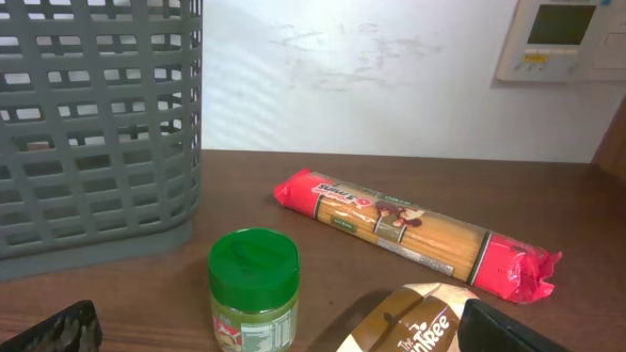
From the hand's current position, the green-lidded jar seen at (x=255, y=254) is to the left.
Moving straight along its axis, the tool tip reaches the level of the basket seen at (x=73, y=74) after 7.6 inches.
In the tool frame, the up-or-down offset from the tool line to the basket seen at (x=73, y=74) is 1.7 inches up.
For the fingertips to be even with the green-lidded jar seen at (x=255, y=254), the arm must advance 5.4 inches.
